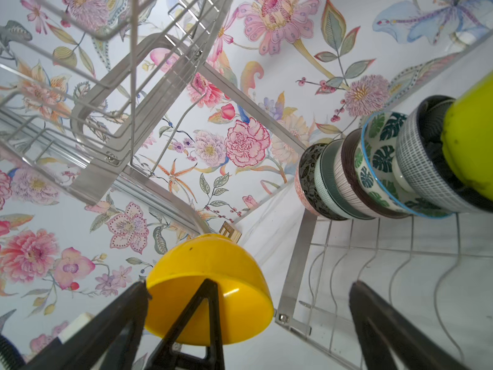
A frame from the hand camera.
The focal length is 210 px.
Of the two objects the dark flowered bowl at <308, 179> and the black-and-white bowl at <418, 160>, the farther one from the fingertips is the dark flowered bowl.
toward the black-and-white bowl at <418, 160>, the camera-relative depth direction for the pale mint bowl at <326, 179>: closer
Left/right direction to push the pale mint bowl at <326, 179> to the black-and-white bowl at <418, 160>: right.
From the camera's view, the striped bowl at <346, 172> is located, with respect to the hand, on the right.
